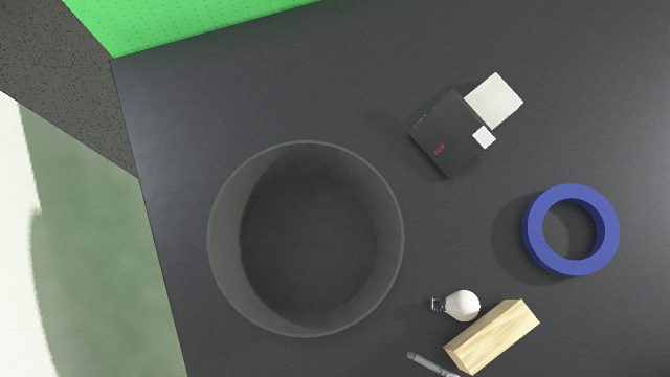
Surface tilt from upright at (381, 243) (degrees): 14
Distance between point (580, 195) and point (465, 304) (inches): 8
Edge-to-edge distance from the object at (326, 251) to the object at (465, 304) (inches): 3
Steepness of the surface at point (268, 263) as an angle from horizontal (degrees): 0
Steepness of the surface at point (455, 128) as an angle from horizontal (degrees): 37
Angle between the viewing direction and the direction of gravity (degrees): 10
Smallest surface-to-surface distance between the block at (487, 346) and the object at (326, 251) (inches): 4
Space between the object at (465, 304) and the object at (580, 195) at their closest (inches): 3
